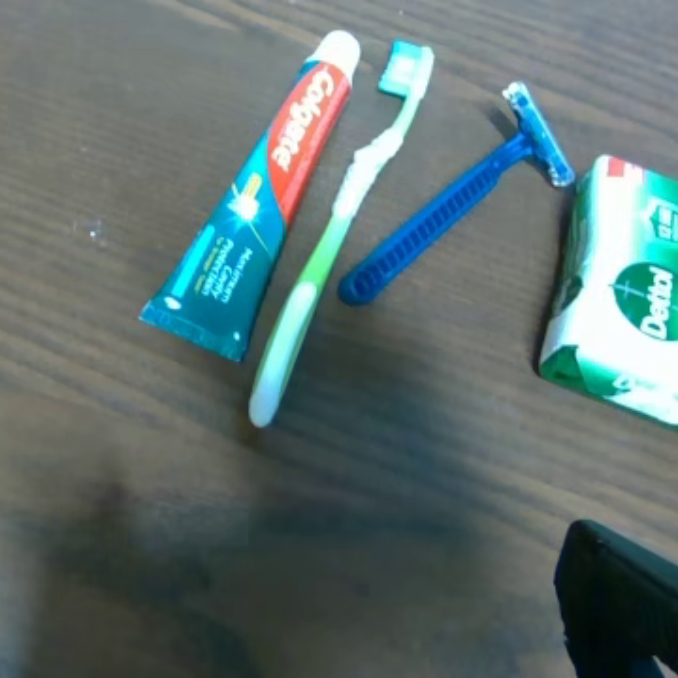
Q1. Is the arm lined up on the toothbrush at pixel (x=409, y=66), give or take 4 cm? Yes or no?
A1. No.

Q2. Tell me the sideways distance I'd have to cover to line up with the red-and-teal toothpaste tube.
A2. 1.5 cm left.

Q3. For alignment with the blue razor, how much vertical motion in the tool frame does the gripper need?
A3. 3.7 cm up.

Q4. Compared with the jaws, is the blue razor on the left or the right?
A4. Right.

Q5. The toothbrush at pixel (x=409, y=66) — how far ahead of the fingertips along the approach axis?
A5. 21.1 cm.

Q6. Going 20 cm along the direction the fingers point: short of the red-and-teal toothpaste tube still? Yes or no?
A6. No.

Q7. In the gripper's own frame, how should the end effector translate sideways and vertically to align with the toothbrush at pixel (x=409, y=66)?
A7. 6.7 cm right, 6.3 cm up.

